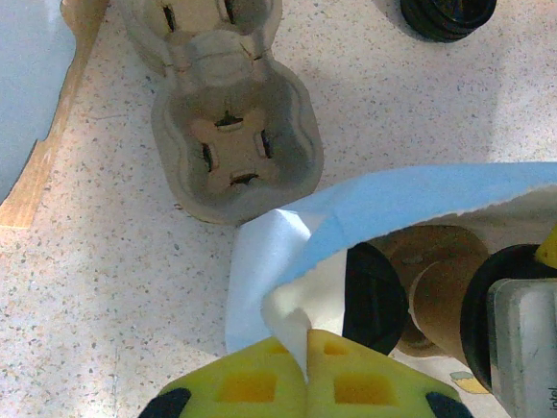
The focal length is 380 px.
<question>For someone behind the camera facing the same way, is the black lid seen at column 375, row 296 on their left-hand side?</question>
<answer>No</answer>
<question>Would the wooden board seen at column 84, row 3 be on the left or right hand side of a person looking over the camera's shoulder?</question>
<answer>Left</answer>
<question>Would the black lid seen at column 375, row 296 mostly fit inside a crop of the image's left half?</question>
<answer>No</answer>
